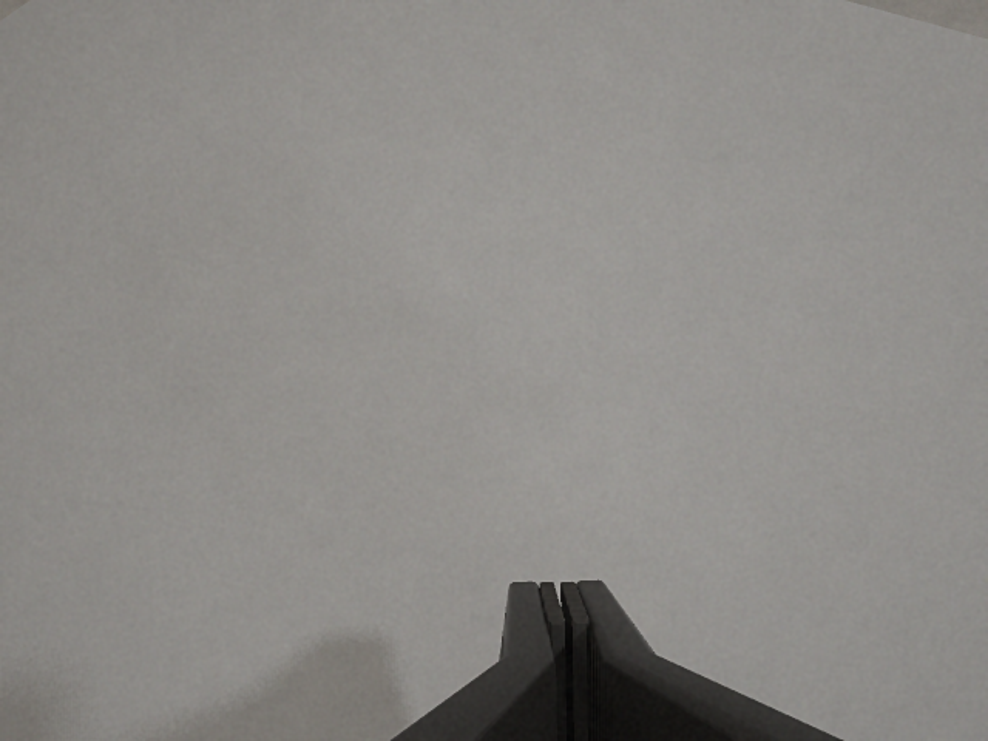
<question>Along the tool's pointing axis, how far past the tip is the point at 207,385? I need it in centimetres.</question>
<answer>It's 12.3 cm.</answer>
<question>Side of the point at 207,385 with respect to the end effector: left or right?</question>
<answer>The point at 207,385? left.</answer>
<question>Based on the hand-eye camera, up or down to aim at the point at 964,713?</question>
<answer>Direction: down.</answer>
